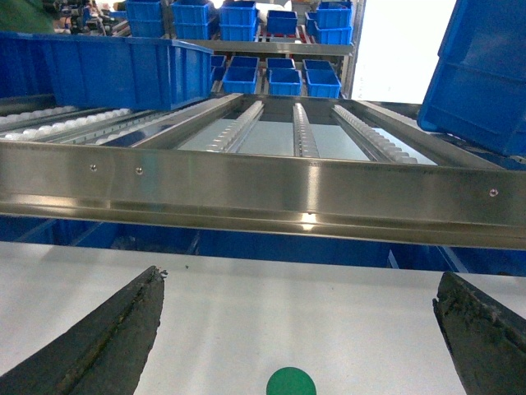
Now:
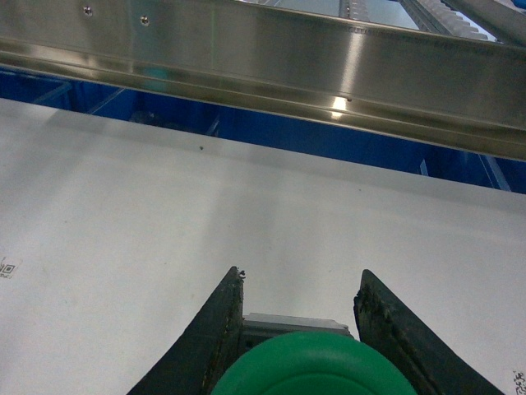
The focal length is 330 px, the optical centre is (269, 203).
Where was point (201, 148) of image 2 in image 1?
[187, 267]
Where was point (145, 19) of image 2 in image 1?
[139, 169]
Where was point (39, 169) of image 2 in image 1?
[35, 304]
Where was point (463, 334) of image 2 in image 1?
out of view
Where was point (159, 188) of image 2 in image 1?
hidden
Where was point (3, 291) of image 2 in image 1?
out of view
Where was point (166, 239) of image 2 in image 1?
[158, 357]
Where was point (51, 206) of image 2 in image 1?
[45, 339]
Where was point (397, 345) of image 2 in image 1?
on the gripper
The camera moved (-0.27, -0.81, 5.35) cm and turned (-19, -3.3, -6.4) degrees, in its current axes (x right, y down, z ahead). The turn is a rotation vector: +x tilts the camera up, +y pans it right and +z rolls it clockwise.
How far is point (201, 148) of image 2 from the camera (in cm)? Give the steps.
Match in image 1: (187, 267)
Lens distortion: small
With the camera's turn undone = (187, 267) rotated by (19, 3.3, 6.4) degrees = (207, 148)
Disparity in x = 207 − 201 = 6 px, too small to triangulate
Depth ≈ 41.7 cm
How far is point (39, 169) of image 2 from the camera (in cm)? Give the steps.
Match in image 1: (35, 304)
Lens distortion: small
With the camera's turn undone = (35, 304) rotated by (19, 3.3, 6.4) degrees = (66, 167)
Disparity in x = 66 − 39 = 27 px
Pixels from centre = 66 − 269 = -203 px
Depth = (focal length × move right − pixels from centre × move ahead) ÷ disparity = (330 × (-0.27) − (-203) × 5.35) ÷ 27 = (-89.1 − (-1086.05)) ÷ 27 = 996.95 ÷ 27 = 36.9 cm
